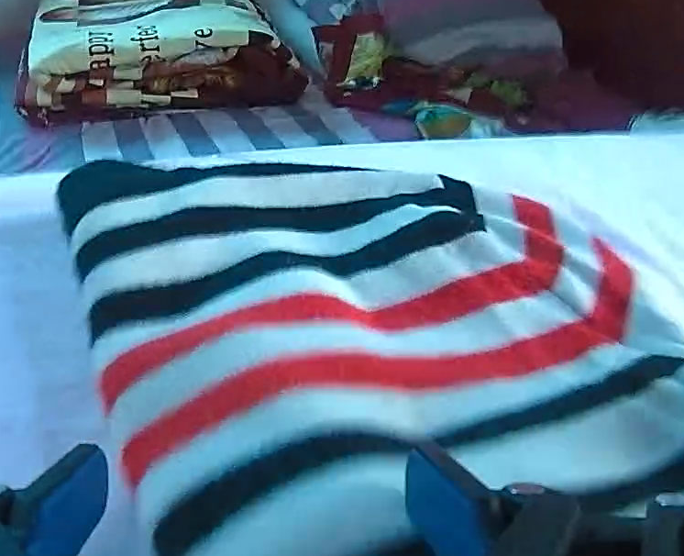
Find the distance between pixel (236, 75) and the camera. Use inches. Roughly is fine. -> Around 44 inches
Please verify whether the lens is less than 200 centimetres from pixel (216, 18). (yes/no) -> Yes
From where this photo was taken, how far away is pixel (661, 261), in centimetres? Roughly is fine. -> Around 36 centimetres
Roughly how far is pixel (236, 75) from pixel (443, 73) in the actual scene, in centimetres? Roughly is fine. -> Around 43 centimetres
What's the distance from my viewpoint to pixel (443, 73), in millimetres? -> Around 1299 millimetres
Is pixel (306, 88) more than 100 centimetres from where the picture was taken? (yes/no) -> Yes
